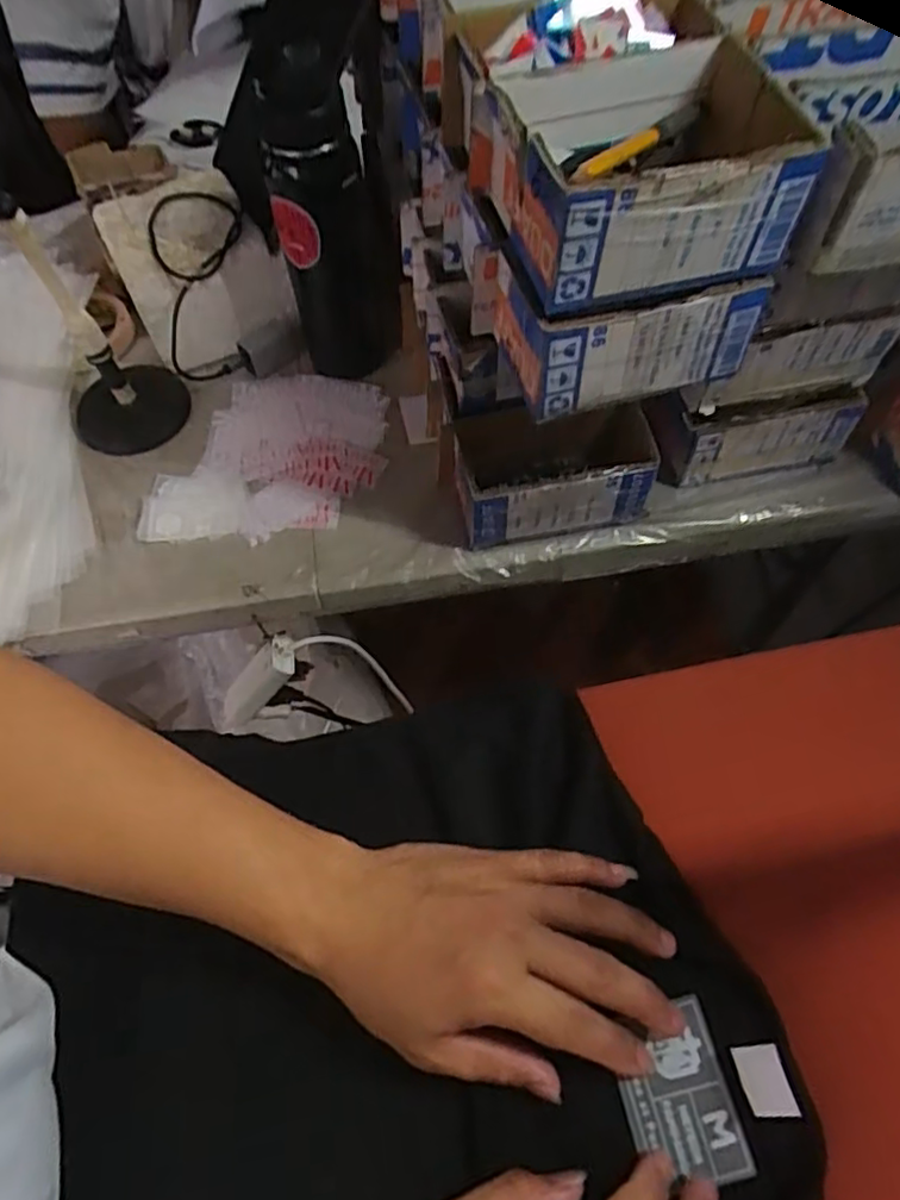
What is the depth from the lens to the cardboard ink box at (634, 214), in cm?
42.0
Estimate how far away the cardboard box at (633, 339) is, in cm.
47.4
